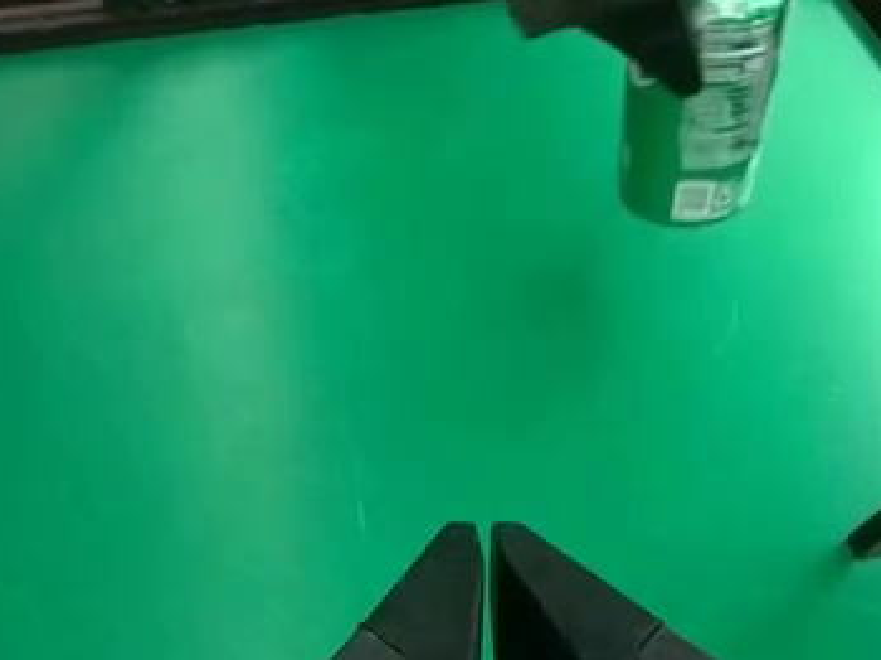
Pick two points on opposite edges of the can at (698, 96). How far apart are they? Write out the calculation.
Physical size: about 6.0 cm
Edges: (627, 84), (766, 108)
Size in the image = sqrt((766 - 627)^2 + (108 - 84)^2) = 141 px
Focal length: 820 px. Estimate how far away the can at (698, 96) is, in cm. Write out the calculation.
Distance = focal length * physical size / size in the image = 820 * 6.0 / 141 = 34.9 cm
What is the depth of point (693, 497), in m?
0.390
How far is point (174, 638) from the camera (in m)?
0.351
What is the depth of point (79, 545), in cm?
37.1
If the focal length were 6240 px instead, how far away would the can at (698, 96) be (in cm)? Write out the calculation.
Distance = focal length * physical size / size in the image = 6240 * 6.0 / 141 = 265.5 cm
